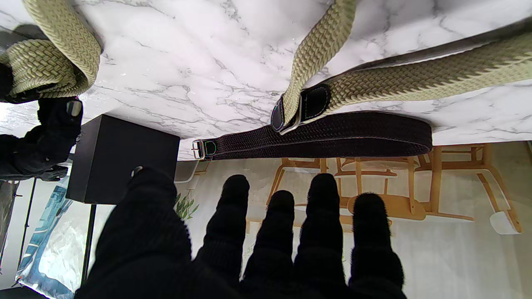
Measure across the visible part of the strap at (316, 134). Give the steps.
Real size: about 33.3 cm
Edge pixels: (221, 136), (431, 133)
Apparent size = sqrt((431 - 221)^2 + (136 - 133)^2) = 210 px
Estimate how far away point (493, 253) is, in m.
0.48
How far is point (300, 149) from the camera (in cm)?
41.8
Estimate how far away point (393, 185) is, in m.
0.59
